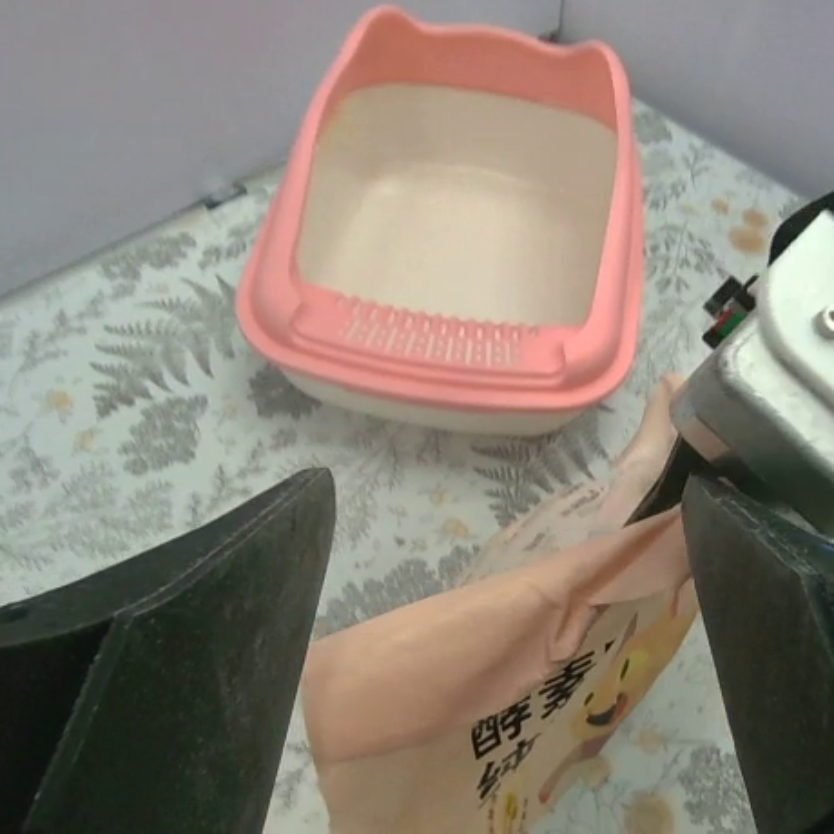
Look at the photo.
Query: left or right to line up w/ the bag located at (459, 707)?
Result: Left.
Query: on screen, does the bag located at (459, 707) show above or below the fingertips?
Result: Below.
